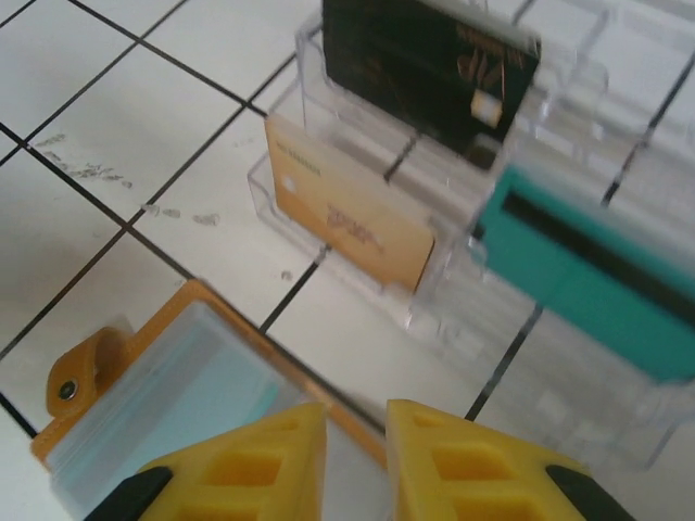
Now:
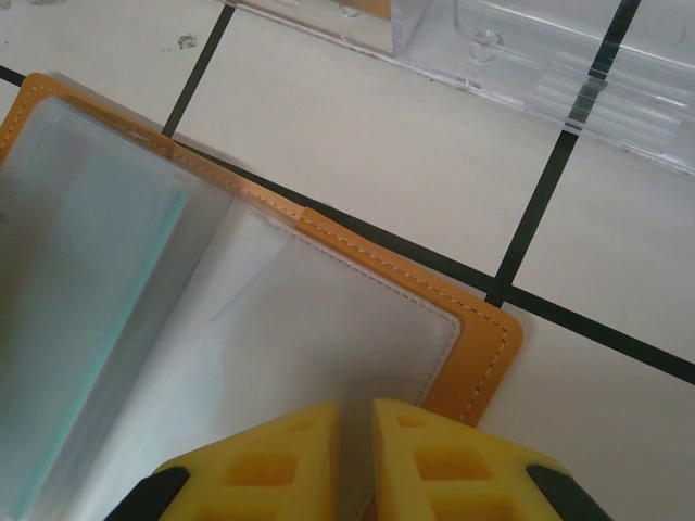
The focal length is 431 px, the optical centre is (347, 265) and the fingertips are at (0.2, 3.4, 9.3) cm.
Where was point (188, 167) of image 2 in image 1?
[279, 369]
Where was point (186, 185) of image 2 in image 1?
[277, 381]
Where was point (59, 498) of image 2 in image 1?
out of view
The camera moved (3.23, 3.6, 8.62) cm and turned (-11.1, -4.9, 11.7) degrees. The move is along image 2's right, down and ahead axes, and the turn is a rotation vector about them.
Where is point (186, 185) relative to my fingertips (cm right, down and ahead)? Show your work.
Same point in image 1: (277, 381)
Lens distortion: small
With the camera's turn undone = (277, 381) rotated by (11.1, 4.9, -11.7) degrees = (332, 302)
Shift in x = 332 - 186 = 146 px
Pixels from centre = 332 - 347 = -15 px
Depth = (focal length * move right - pixels from centre * move ahead) / shift = (431 * 3.23 - (-15) * 8.62) / 146 = (1392.13 - (-129.3)) / 146 = 1521.43 / 146 = 10.4 cm
Right of the camera = (x - centre x) * depth / focal length = (186 - 347) * 10.4 / 431 = -3.9 cm
Down from the camera = (y - centre y) * depth / focal length = (185 - 265) * 10.4 / 431 = -1.9 cm
From the fingertips = (right, down, depth) - fingertips = (-3.9, -1.9, 10.4) - (0.2, 3.4, 9.3) = (-4.1, -5.3, 1.1) cm
Between the fingers? no
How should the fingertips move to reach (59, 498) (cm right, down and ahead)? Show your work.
Same point in image 1: out of view, so can't triangulate
Depth: about 10.5 cm
Right of the camera = (x - centre x) * depth / focal length = (59 - 347) * 10.5 / 431 = -7.0 cm
Down from the camera = (y - centre y) * depth / focal length = (498 - 265) * 10.5 / 431 = 5.7 cm
From the fingertips = (right, down, depth) - fingertips = (-7.0, 5.7, 10.5) - (0.2, 3.4, 9.3) = (-7.2, 2.3, 1.2) cm
Between the fingers? no
